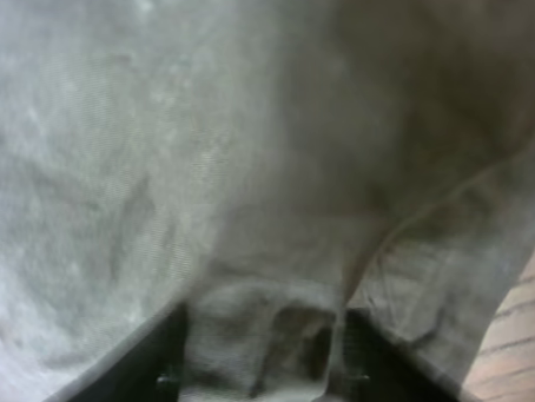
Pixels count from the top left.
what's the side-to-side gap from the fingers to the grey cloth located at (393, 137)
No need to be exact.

Roughly 3 cm to the right for the grey cloth located at (393, 137).

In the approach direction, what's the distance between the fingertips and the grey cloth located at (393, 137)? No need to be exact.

Looks like 2 cm.

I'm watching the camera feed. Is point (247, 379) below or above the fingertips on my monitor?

Point (247, 379) appears below the fingertips in the picture.

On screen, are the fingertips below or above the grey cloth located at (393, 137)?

The fingertips appear below the grey cloth located at (393, 137) in the image.

